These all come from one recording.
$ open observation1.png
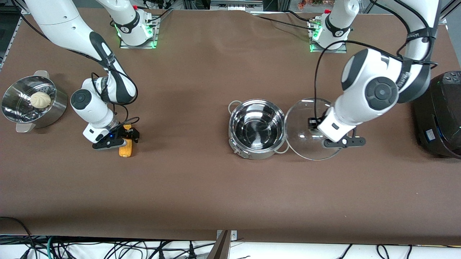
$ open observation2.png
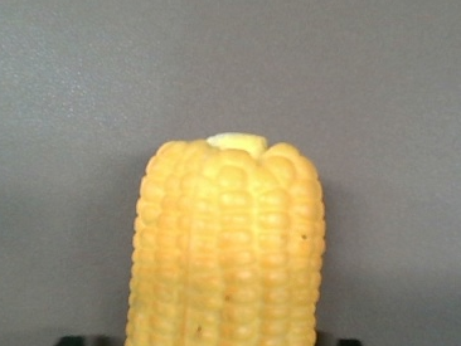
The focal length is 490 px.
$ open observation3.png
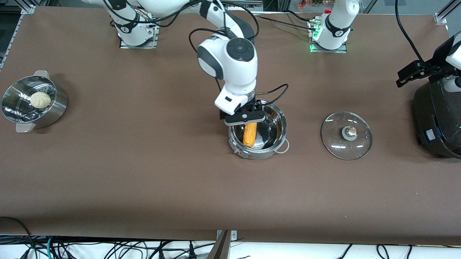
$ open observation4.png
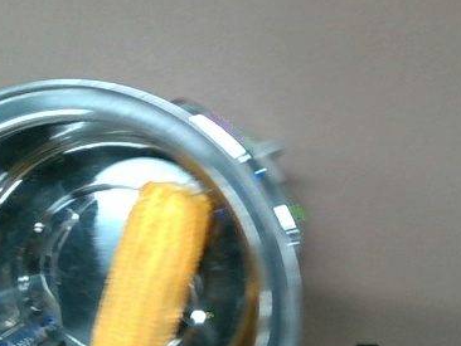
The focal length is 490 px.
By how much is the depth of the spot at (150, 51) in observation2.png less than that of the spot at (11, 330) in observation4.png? 6.6 in
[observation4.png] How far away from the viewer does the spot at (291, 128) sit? 15.0 in
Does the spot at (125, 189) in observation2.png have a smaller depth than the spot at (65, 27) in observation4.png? Yes
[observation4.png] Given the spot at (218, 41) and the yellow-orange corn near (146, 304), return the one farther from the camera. The spot at (218, 41)
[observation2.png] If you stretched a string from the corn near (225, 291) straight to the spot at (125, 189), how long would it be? 2.4 in
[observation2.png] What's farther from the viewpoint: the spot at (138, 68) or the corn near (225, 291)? The spot at (138, 68)
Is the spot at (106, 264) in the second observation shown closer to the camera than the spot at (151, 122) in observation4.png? Yes
